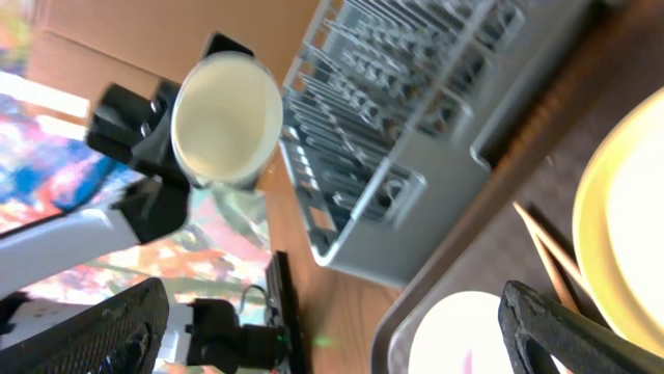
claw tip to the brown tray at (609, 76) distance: 0.280 metres.
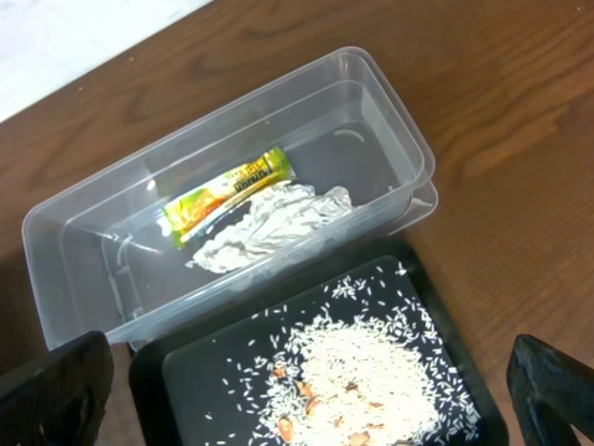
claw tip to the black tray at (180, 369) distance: 0.322 metres.
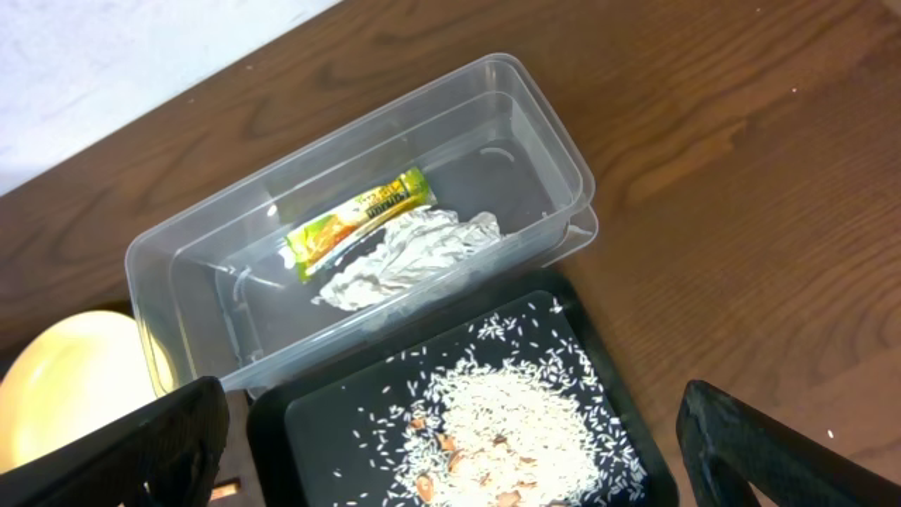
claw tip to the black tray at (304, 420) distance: 0.322 metres.
